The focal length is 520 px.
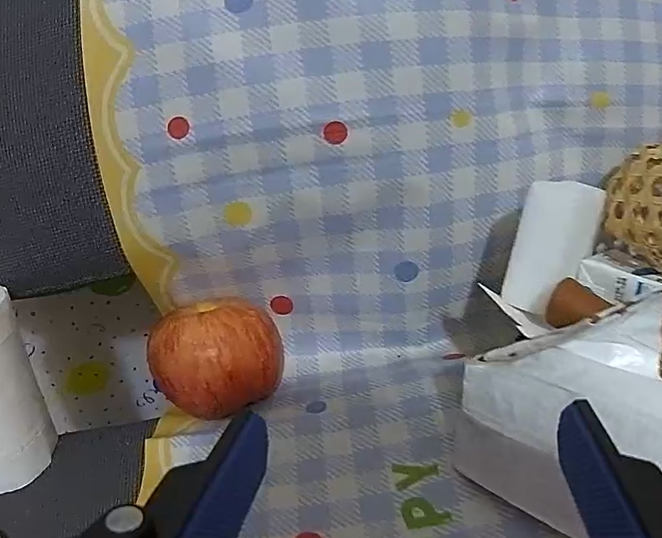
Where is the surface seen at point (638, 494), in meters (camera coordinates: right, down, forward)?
(0.052, 0.039, 0.071)

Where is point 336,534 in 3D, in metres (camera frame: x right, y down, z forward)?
(-0.001, 0.122, 0.216)

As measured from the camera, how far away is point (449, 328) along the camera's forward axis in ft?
1.128

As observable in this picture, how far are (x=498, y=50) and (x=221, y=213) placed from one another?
0.183m

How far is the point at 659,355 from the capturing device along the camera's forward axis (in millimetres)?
188

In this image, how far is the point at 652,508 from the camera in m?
0.068

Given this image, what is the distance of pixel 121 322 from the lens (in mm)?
467

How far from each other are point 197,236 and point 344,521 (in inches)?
6.80

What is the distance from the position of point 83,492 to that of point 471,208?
285 mm

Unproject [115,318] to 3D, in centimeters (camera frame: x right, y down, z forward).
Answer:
(-20.8, 4.5, 46.3)

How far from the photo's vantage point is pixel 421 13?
25.0 cm

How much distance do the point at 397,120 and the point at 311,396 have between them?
167mm

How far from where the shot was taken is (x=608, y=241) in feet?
0.958

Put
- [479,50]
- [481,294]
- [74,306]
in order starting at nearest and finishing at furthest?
1. [479,50]
2. [481,294]
3. [74,306]

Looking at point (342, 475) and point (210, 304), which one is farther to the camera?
point (210, 304)

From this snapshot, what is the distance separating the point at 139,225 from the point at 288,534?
0.180m

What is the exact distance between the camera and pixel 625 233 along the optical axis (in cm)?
27.7

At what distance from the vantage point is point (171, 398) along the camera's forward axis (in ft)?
0.954

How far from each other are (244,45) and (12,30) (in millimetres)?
139

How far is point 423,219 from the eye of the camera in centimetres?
30.0

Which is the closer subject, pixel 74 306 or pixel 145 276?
pixel 145 276

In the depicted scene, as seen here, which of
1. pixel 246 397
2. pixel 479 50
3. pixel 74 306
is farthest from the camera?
pixel 74 306

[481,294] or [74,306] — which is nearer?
[481,294]
